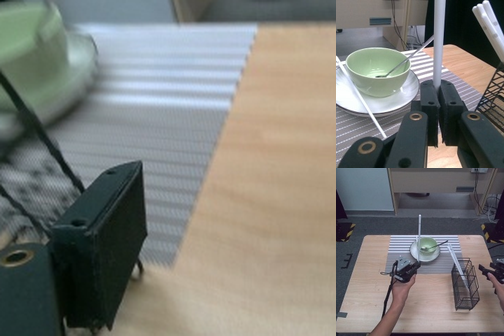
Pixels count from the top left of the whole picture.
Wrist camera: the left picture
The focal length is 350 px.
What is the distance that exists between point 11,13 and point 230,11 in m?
1.533

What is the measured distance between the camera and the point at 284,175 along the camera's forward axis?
0.769 feet

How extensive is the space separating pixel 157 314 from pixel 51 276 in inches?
5.77

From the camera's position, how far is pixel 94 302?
7.3cm

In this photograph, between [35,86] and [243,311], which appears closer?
[243,311]

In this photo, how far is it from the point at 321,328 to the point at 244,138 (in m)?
0.147

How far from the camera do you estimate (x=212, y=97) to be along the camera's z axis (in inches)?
12.30

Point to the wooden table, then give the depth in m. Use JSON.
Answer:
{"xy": [332, 115], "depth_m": 0.261}

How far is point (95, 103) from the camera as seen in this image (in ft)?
1.155

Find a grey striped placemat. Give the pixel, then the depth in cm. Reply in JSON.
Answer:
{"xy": [164, 75], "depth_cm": 35.8}

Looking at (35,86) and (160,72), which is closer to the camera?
(35,86)

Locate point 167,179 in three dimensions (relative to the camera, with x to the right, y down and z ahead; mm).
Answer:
(0, 9, 260)

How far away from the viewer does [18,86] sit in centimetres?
32.3

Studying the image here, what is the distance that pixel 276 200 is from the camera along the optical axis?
0.732 ft

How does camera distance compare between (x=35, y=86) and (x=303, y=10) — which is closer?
(x=35, y=86)

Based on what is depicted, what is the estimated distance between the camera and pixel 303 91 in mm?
289

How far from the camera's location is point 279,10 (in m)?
1.590

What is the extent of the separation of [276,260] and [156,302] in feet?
0.241

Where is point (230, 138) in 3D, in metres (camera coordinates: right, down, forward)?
(0.051, -0.024, 0.272)
